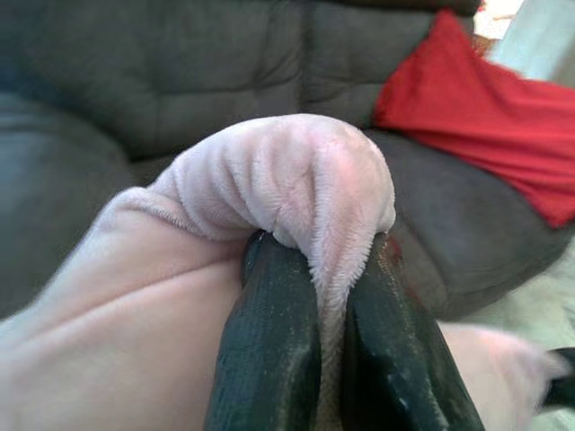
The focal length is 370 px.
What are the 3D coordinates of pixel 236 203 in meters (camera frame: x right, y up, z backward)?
(-0.013, 0.002, -0.088)

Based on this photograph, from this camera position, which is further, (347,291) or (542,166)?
(542,166)

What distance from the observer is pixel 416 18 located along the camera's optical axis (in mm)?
995

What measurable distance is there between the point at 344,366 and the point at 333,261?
18 millimetres

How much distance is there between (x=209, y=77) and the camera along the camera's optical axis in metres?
0.77

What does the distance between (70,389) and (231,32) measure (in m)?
0.81

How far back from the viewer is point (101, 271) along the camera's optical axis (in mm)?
97

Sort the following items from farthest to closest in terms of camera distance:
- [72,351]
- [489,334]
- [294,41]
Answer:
1. [294,41]
2. [489,334]
3. [72,351]

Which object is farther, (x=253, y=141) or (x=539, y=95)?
(x=539, y=95)

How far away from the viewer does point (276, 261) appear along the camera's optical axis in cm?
6.7

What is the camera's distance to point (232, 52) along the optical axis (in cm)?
77.8

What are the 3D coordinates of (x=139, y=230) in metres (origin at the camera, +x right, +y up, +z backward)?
(-0.044, -0.005, -0.105)

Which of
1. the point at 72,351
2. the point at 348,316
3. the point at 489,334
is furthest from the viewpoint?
the point at 489,334

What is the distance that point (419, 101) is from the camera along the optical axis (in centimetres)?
95.8

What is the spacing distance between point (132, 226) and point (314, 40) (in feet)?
2.90

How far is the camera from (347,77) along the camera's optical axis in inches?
36.93

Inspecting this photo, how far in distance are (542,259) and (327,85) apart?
0.69m

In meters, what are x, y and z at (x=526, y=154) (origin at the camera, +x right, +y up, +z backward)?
(0.577, 0.142, -0.876)

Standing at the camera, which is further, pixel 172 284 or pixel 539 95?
pixel 539 95

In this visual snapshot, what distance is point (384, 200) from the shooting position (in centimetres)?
7.5

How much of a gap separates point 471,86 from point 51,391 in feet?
3.62

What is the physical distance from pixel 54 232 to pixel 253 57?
58.8 centimetres

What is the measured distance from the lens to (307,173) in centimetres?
7.2
